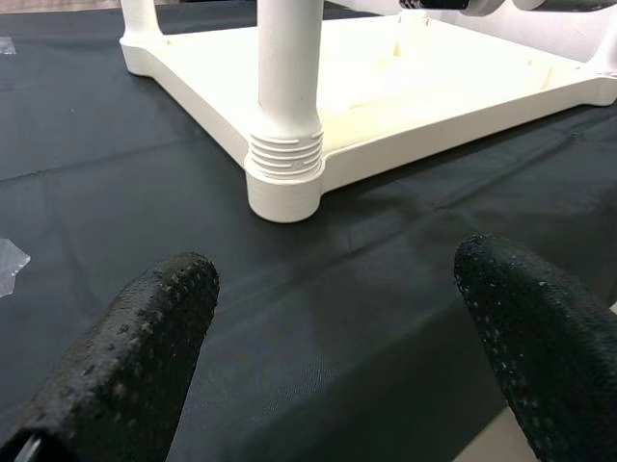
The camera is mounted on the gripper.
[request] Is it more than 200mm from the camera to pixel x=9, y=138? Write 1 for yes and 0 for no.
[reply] 1
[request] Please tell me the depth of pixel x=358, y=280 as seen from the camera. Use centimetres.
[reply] 22.6cm
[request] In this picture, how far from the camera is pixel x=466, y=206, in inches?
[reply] 11.5in
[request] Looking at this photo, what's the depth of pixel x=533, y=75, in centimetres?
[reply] 49.7cm
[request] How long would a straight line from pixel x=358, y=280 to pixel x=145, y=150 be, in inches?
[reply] 8.3in
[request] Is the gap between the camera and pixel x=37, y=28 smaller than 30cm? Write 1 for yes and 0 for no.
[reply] 0
